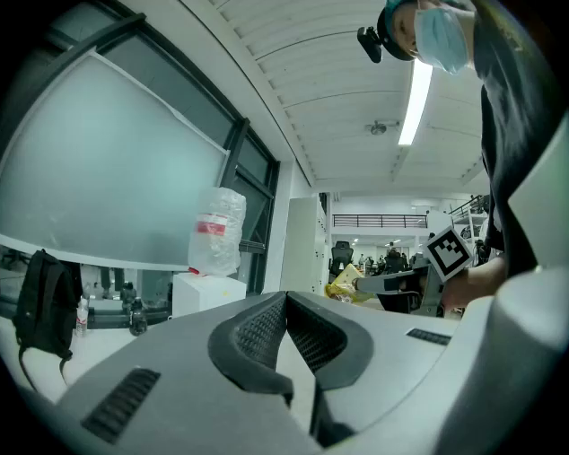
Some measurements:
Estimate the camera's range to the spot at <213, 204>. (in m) I'd estimate 0.645 m.
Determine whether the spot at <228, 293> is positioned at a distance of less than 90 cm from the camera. Yep.
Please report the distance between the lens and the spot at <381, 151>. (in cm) Looks like 215.9 cm.
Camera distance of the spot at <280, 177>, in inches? Maybe 93.8 in.
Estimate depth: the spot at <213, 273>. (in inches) Approximately 25.0 in.
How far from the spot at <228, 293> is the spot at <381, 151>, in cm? roughly 329.1 cm
